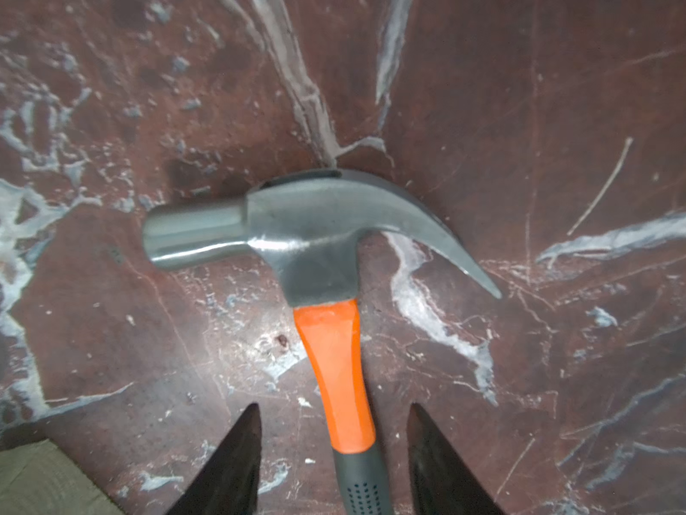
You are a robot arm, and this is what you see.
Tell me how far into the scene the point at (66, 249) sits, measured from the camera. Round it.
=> 10 cm
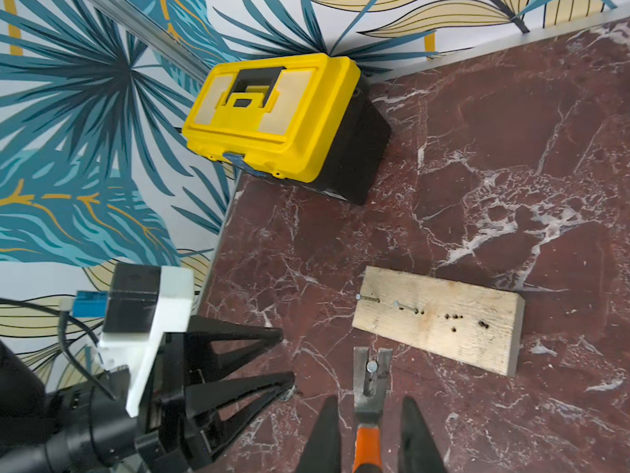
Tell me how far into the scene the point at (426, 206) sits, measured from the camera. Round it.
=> 49 cm
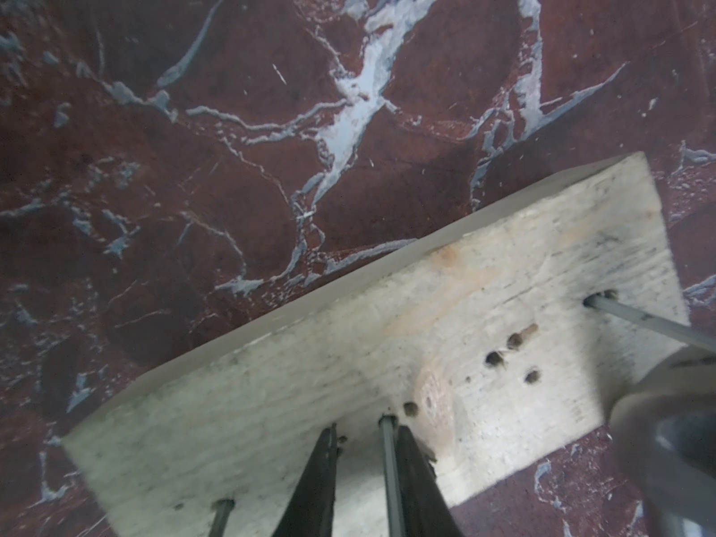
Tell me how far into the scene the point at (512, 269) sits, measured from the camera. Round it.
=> 9 cm
